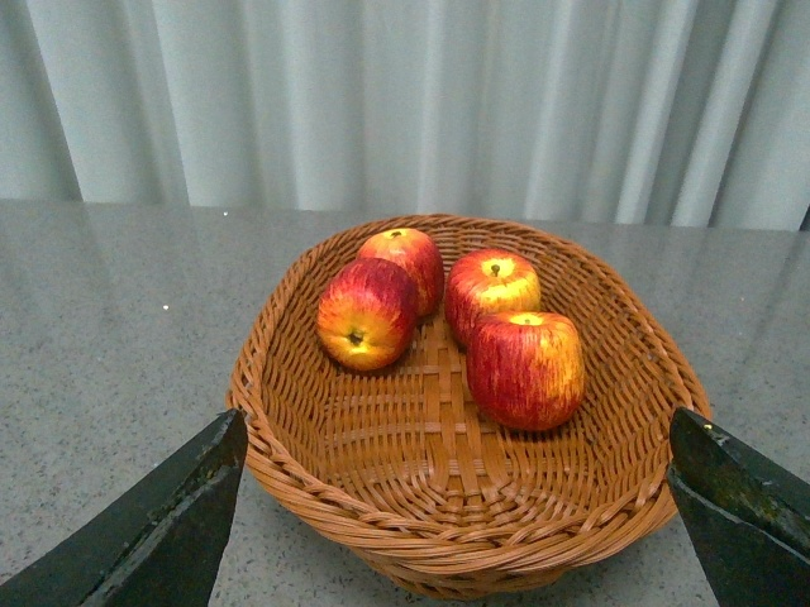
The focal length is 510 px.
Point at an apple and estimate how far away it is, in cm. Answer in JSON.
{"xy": [524, 354], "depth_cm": 26.3}
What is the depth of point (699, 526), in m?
0.09
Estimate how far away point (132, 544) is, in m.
0.06
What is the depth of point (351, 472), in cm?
26.5
